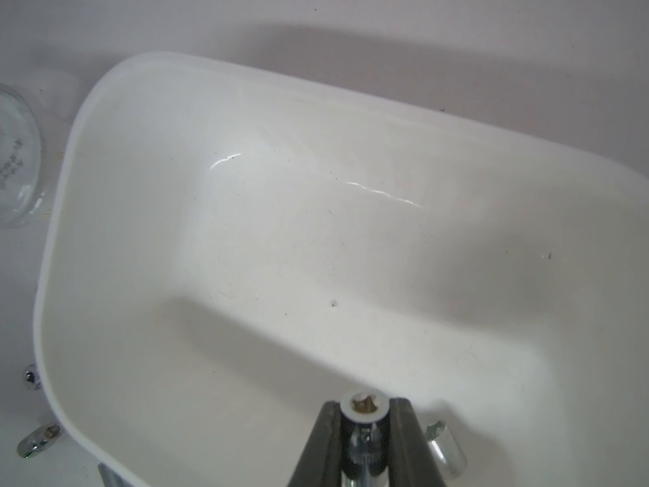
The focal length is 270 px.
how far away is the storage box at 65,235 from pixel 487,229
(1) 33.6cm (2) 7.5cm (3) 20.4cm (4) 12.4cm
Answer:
3
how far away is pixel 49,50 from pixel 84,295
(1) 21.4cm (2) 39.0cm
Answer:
1
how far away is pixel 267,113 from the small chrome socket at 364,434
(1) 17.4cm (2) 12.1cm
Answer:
2
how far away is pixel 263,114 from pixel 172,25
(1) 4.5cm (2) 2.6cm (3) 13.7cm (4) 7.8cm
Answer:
3
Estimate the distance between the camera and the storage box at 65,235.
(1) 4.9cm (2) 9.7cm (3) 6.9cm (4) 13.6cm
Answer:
4
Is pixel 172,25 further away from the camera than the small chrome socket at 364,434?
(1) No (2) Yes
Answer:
2
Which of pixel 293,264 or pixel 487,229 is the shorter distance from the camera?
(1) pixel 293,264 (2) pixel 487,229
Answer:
2
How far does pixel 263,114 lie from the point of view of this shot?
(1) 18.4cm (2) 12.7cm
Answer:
2
